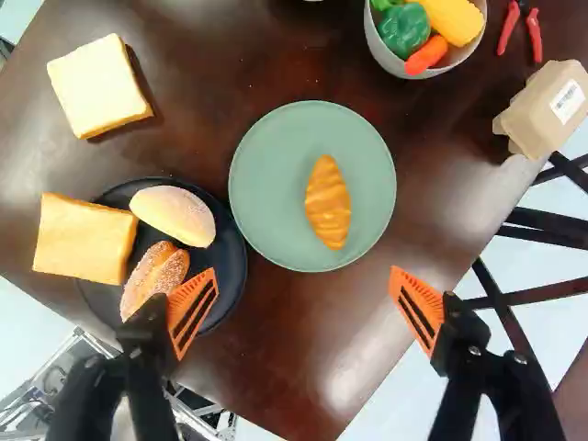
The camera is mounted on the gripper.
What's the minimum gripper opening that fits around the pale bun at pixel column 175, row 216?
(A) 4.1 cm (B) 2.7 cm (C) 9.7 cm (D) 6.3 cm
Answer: (D) 6.3 cm
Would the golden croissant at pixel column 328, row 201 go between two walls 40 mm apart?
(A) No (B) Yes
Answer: (A) No
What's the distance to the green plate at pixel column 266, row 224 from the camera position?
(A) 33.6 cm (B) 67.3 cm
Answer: (A) 33.6 cm
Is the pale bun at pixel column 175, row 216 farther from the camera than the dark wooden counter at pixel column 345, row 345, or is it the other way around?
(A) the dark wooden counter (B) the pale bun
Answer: (A) the dark wooden counter
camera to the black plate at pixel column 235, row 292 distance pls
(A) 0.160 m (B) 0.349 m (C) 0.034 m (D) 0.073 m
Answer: (B) 0.349 m
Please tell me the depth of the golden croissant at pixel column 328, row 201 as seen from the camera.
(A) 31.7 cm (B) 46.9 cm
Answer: (A) 31.7 cm
